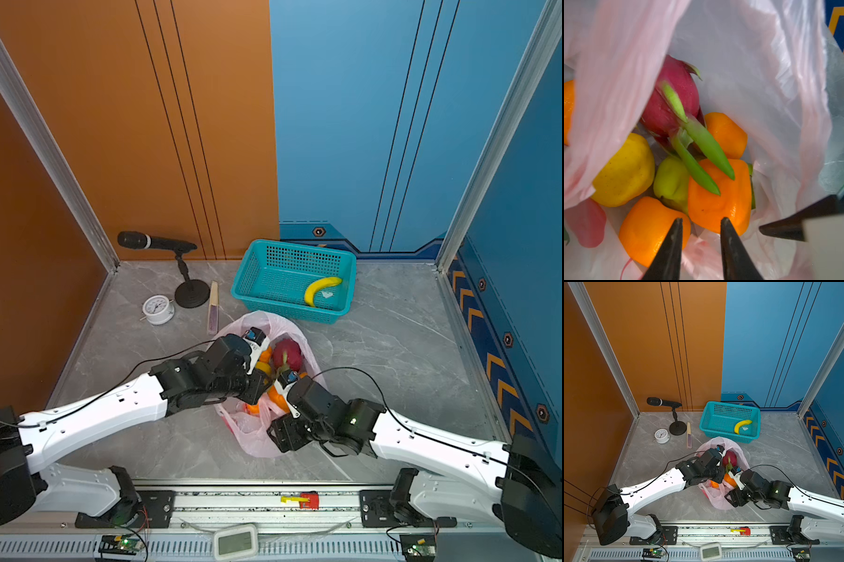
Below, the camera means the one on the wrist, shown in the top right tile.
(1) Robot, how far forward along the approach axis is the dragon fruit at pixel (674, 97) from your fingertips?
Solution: approximately 0.093 meters
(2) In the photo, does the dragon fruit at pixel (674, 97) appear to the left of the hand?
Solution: yes
